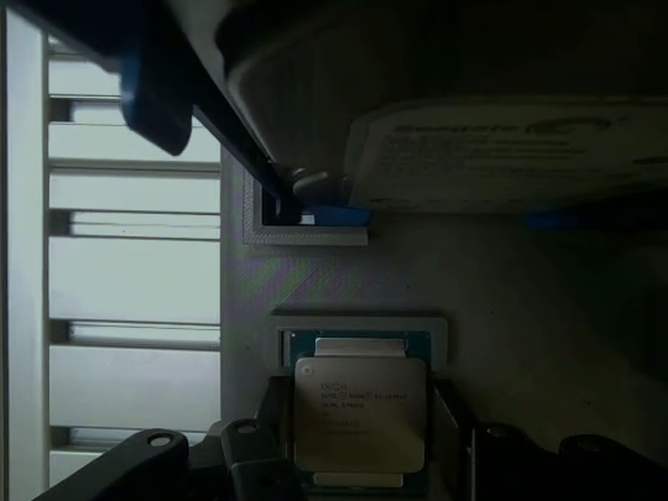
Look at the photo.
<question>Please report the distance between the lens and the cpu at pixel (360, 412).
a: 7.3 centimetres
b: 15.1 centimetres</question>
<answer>b</answer>
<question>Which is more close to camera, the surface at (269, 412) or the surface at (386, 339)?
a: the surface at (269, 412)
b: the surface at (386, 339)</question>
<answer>a</answer>
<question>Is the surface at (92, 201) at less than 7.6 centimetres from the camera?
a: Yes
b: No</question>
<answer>b</answer>
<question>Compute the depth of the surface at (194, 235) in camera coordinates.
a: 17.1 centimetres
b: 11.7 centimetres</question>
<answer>a</answer>
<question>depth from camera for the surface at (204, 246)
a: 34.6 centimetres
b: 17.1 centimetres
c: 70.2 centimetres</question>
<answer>b</answer>
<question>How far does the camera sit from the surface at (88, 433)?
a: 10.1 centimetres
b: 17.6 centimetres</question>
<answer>b</answer>
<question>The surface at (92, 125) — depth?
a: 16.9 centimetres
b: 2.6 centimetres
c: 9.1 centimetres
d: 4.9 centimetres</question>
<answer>a</answer>
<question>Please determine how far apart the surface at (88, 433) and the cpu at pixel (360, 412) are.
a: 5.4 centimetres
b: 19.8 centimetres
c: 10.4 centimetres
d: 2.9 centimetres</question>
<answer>c</answer>
